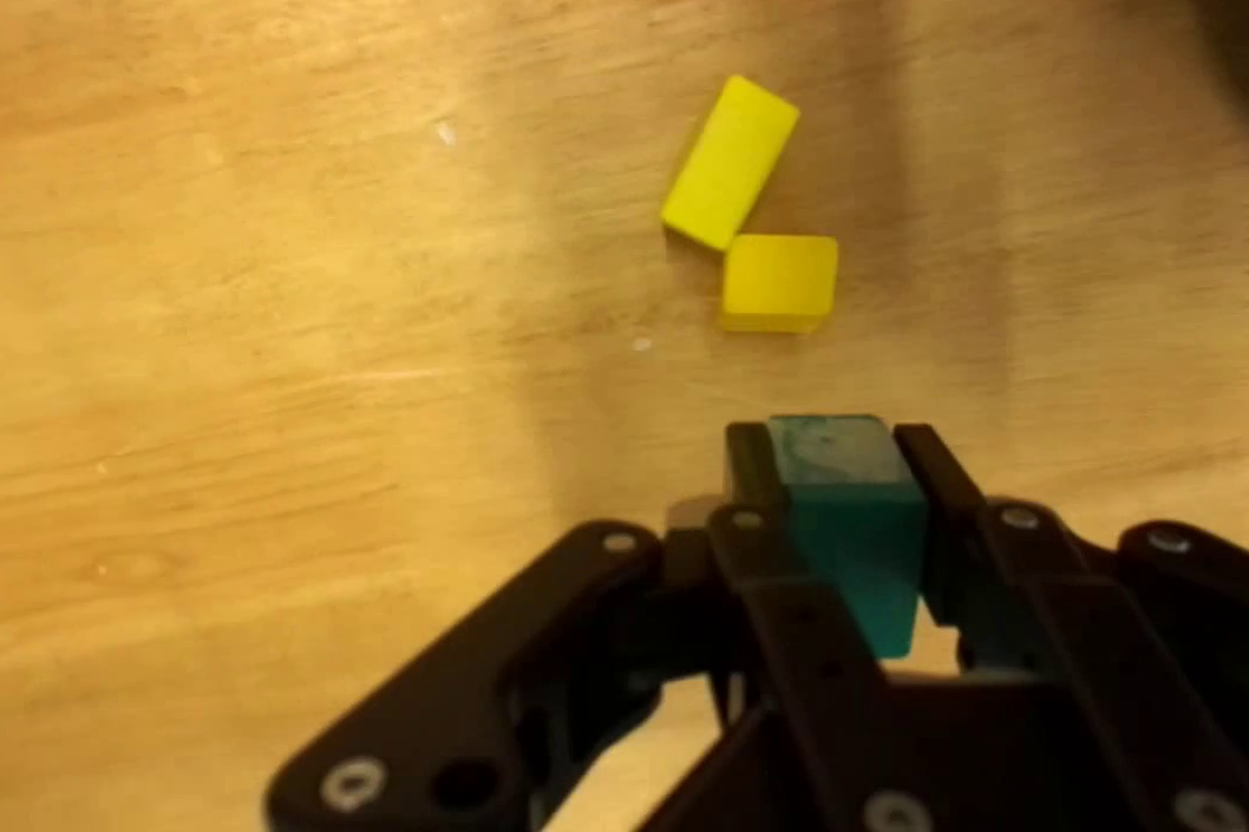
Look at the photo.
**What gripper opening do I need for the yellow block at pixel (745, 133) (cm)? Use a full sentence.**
The width across the yellow block at pixel (745, 133) works out to 1.8 centimetres.

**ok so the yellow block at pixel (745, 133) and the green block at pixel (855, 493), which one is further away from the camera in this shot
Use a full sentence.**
Measured from the camera, the farther of the yellow block at pixel (745, 133) and the green block at pixel (855, 493) is the yellow block.

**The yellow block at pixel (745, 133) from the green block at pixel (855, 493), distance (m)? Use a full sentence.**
A string stretched from the yellow block at pixel (745, 133) to the green block at pixel (855, 493) would measure 0.097 metres.

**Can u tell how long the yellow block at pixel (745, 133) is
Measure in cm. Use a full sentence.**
The maximum extent of the yellow block at pixel (745, 133) is roughly 3.7 centimetres.

